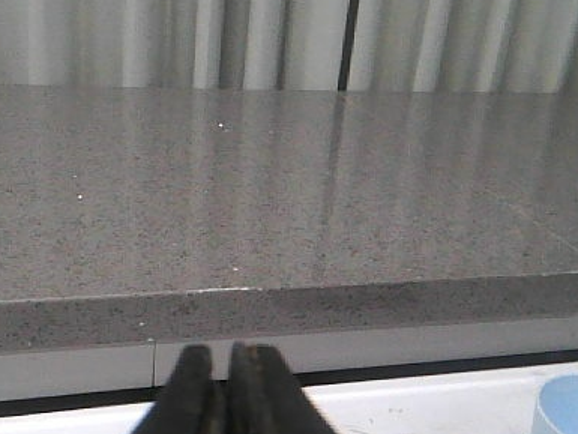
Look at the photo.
What depth does the camera see the spot at 218,206 at? Answer in a sentence.

The z-distance from the camera to the spot at 218,206 is 0.693 m.

Please tell me the depth of the spot at 215,18 as seen from the camera. Answer in a sentence.

The range from the camera to the spot at 215,18 is 1.128 m.

In this picture, how far from the camera is the spot at 182,317? Answer in a sentence.

Along the camera's viewing axis, the spot at 182,317 is 0.536 m out.

If I'm looking through this camera, how far away is the spot at 374,388? Answer in a sentence.

In this image, the depth of the spot at 374,388 is roughly 0.609 m.

i need the depth for the spot at 210,295
Answer in a sentence.

The camera is separated from the spot at 210,295 by 0.535 m.

How far does the camera sit from the spot at 469,36? Answer in a sentence.

The image puts the spot at 469,36 at a depth of 1.292 m.

Measure how far the spot at 182,317 and the spot at 469,36 are from each other. Answer in a sentence.

The spot at 182,317 and the spot at 469,36 sit about 0.928 m from each other.

